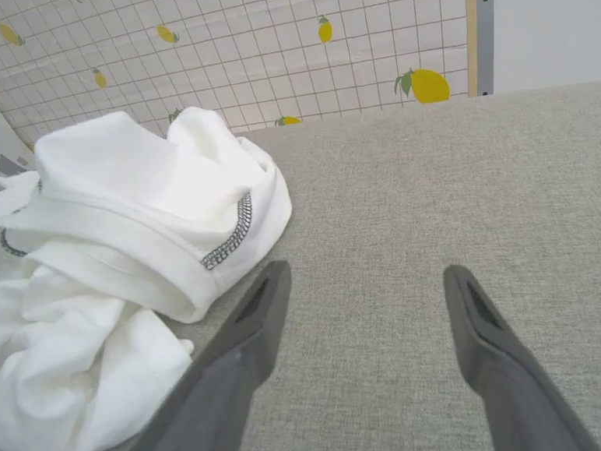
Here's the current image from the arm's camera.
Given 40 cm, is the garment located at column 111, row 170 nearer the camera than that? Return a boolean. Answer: true
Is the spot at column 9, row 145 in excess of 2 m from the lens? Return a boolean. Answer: false
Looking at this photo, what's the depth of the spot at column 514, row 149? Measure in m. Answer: Roughly 0.254 m from the viewpoint.
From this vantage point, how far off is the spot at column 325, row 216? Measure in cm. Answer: Roughly 24.7 cm from the viewpoint.
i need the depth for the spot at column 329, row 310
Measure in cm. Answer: That's 18.4 cm.
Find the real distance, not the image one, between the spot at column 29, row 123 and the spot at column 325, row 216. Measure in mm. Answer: About 1236 mm, straight-line.
